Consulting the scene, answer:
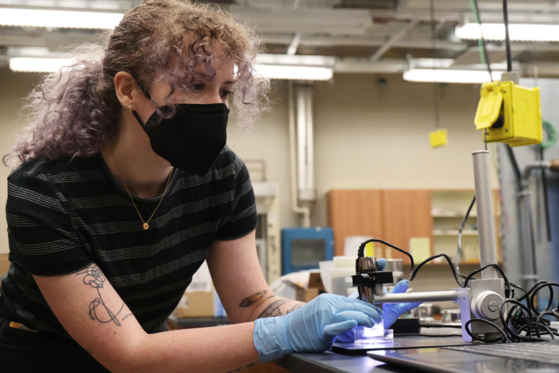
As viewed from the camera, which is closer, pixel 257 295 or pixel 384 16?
pixel 257 295

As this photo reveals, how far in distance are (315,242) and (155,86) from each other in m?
4.57

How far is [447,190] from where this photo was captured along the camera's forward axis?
595 cm

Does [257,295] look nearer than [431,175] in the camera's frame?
Yes

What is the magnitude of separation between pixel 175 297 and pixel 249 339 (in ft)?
1.31

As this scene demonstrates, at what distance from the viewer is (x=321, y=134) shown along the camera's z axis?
20.8ft

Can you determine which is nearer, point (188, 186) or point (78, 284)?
point (78, 284)

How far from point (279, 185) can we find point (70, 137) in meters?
5.14

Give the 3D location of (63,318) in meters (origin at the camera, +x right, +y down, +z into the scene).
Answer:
(-0.40, 0.24, 0.99)

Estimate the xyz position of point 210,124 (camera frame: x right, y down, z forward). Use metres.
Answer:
(-0.14, -0.13, 1.10)

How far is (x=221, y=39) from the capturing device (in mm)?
1083

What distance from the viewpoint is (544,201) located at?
6.24ft

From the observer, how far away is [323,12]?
14.1 ft

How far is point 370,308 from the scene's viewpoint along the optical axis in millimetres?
902

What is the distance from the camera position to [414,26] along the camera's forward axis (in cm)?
543

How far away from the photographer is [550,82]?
2014mm

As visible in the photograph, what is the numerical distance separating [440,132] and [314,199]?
2.03 metres

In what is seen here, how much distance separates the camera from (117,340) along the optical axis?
3.11 ft

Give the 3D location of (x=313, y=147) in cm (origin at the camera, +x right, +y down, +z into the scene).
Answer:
(39, -46, 625)

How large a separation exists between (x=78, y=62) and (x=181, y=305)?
1.84 metres

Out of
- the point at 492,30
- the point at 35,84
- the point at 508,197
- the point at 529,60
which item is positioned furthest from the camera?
the point at 529,60

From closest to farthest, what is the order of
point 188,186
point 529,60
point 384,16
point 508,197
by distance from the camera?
1. point 188,186
2. point 508,197
3. point 384,16
4. point 529,60

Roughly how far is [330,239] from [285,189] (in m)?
1.05
